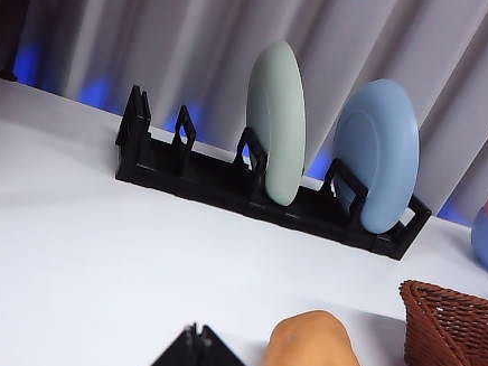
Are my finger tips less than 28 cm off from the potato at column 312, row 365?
Yep
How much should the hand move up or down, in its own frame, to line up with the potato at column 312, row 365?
Down by 11.0 cm
